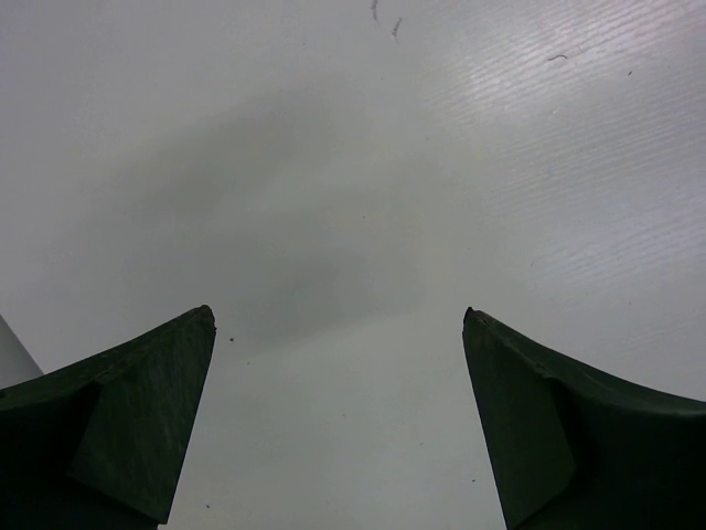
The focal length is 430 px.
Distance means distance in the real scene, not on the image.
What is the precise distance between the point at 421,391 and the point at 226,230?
183 mm

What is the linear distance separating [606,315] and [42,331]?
41.7cm

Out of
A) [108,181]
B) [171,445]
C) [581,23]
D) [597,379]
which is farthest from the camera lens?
[108,181]

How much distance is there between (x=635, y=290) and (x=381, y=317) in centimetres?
16.8

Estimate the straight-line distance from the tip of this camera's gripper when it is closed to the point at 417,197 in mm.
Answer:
145

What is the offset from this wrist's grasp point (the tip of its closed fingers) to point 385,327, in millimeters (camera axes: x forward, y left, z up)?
(158, -27, -25)

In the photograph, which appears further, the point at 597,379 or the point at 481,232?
the point at 481,232

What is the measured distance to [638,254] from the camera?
0.272m

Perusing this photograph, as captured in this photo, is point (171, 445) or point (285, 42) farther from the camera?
point (285, 42)

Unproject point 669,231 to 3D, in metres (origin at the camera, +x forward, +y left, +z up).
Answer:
(0.265, -0.193, 0.021)

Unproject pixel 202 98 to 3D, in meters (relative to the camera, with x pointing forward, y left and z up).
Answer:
(0.264, 0.095, 0.102)

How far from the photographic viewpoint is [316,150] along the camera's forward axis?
0.269m

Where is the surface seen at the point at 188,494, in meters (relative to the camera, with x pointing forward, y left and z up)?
(0.383, 0.151, -0.204)

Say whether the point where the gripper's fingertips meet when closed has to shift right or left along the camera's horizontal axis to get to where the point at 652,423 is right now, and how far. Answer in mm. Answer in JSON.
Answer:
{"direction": "right", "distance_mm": 45}

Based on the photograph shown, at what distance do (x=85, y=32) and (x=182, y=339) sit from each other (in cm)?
23.9

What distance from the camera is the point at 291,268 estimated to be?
29.8 centimetres

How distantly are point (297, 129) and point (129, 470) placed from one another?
8.45 inches

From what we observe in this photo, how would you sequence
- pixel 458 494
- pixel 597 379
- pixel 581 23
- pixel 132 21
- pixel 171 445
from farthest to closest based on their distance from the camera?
pixel 458 494, pixel 132 21, pixel 581 23, pixel 171 445, pixel 597 379

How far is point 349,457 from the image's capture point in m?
0.352

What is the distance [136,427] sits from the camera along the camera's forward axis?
0.318ft

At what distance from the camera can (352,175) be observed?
0.272 m

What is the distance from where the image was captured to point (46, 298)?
32.5 centimetres

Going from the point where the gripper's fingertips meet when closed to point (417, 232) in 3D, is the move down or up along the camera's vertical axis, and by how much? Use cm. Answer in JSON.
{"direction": "up", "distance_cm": 4.0}

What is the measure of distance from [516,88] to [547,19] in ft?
0.122

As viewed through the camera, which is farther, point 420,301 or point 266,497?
point 266,497

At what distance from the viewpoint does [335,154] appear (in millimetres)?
269

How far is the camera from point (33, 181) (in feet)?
0.962
